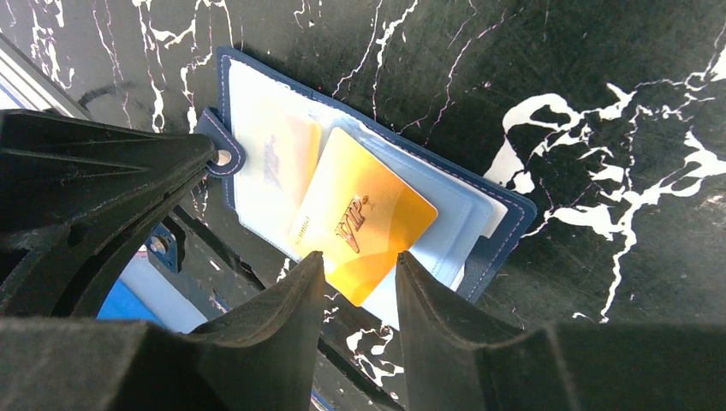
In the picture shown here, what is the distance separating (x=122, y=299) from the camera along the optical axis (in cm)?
51.5

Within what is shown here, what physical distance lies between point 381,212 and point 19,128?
0.151m

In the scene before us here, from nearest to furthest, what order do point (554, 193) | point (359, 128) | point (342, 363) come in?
point (554, 193), point (359, 128), point (342, 363)

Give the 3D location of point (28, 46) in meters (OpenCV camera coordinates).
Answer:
(-0.285, -0.138, 0.313)

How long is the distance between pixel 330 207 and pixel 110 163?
0.315 feet

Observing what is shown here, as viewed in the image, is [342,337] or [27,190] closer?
[27,190]

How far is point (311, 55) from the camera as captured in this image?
6.05 inches

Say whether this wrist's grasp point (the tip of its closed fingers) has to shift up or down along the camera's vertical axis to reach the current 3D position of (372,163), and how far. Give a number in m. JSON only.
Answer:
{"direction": "up", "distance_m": 0.036}

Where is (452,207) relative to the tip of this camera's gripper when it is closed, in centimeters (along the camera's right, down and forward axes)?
(4.1, -1.8, -0.8)

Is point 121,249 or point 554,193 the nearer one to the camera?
point 554,193

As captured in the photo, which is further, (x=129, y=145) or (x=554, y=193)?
(x=129, y=145)

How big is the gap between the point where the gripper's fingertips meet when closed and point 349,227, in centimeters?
2.6

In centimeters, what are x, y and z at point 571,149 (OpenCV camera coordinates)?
(6.5, -1.9, 11.5)

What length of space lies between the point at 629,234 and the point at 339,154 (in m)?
0.108

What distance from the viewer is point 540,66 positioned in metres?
0.109

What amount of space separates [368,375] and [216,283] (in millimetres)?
168

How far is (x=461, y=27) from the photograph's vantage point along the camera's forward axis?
0.380 feet

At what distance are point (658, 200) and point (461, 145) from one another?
62mm

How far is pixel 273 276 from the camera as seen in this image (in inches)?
10.40

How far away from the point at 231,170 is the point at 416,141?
10.2cm

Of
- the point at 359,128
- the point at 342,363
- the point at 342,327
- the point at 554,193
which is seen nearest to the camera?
the point at 554,193

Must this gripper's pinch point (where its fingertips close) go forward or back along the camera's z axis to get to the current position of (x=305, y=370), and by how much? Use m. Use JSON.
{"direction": "back", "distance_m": 0.043}

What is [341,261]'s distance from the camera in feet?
0.619

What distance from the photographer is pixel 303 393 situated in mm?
102

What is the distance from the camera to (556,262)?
137 mm

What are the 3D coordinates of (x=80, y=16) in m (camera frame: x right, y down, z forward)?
(-0.187, -0.127, 0.242)

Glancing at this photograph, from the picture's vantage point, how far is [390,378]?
0.795 ft
